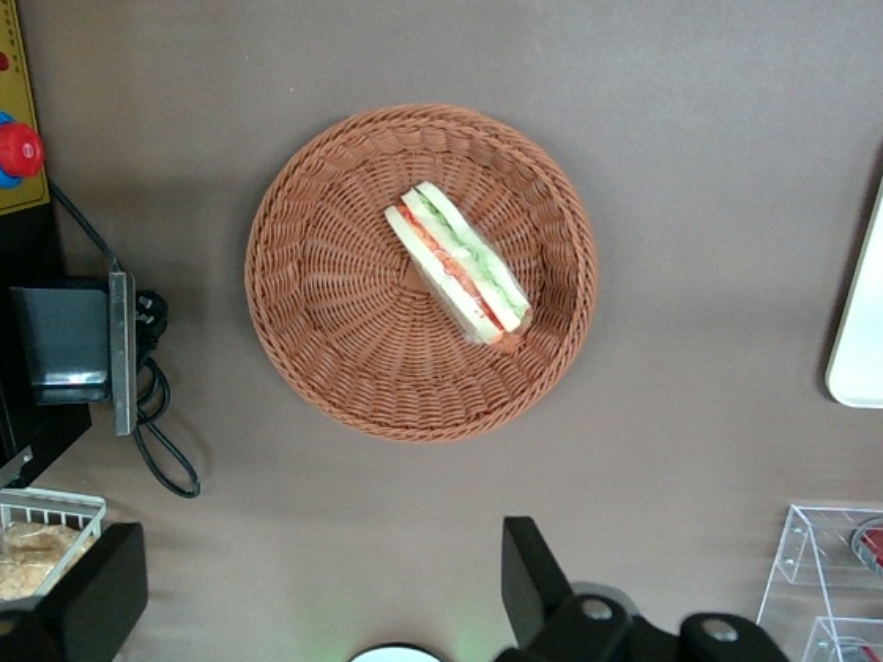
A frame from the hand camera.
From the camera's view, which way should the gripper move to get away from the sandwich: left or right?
left
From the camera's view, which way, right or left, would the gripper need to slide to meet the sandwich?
right
